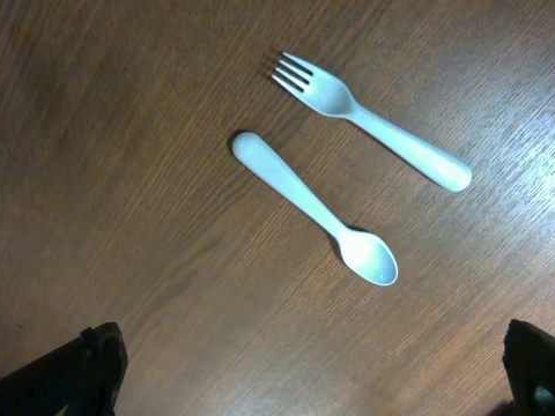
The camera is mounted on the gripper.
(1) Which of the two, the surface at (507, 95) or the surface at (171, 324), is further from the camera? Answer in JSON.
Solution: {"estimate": "surface at (171, 324)"}
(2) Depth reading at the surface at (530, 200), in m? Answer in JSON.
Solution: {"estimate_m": 0.273}
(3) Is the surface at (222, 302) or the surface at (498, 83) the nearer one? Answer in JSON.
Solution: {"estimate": "surface at (498, 83)"}
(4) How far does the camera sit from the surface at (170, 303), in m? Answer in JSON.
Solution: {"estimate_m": 0.320}
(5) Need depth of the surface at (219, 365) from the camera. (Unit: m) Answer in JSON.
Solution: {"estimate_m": 0.342}
